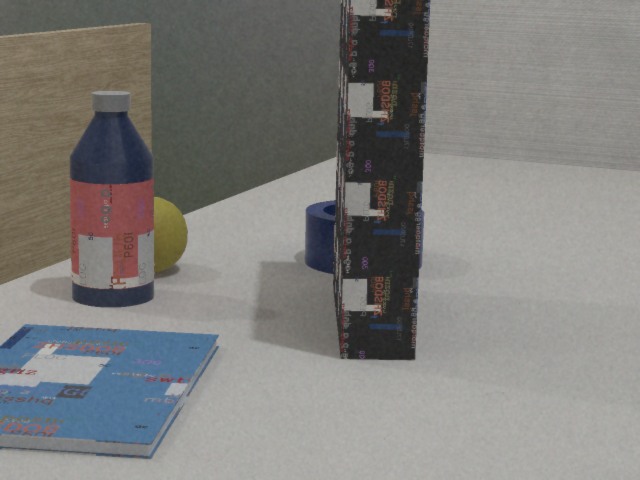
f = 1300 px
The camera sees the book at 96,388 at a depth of 811 mm.
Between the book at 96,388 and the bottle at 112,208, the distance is 227 mm.
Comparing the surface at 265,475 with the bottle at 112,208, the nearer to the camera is the surface at 265,475.
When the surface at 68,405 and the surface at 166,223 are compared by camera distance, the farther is the surface at 166,223.
